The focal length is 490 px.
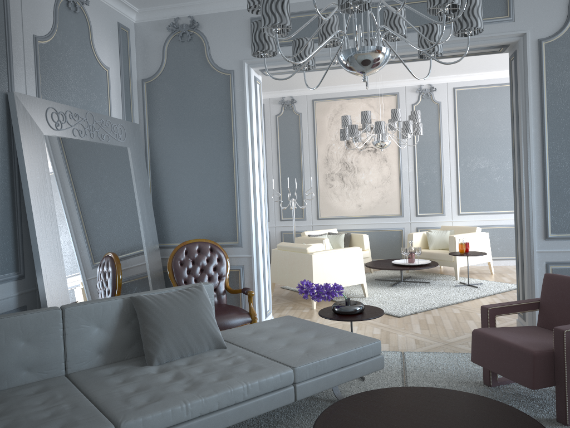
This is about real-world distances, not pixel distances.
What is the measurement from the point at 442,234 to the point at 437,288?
1.25 m

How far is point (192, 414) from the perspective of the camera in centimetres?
192

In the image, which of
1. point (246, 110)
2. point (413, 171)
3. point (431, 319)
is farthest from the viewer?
point (413, 171)

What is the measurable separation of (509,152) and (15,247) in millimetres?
6377

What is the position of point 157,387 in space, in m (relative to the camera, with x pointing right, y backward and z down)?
(-0.53, -2.06, 0.76)

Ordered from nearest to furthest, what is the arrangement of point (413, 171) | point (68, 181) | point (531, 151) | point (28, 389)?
point (28, 389), point (68, 181), point (531, 151), point (413, 171)

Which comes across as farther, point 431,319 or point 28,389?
point 431,319

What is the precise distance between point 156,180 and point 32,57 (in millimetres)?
1472

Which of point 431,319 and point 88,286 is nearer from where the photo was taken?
point 88,286

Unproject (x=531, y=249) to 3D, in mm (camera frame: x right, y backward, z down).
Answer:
(1798, -3603, 321)

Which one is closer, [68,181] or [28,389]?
[28,389]

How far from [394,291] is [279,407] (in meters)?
3.59

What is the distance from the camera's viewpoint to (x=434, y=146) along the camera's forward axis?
7.20 m

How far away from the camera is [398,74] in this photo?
271 inches

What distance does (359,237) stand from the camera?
684 cm

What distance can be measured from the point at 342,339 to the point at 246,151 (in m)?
1.91

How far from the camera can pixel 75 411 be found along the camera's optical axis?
1.87m

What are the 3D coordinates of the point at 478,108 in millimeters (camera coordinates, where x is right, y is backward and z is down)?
(2773, -7056, -1385)

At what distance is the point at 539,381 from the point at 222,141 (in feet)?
9.13

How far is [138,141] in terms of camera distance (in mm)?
4039

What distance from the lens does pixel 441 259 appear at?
621cm

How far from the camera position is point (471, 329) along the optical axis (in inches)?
157

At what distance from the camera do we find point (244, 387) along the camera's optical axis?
2.06m
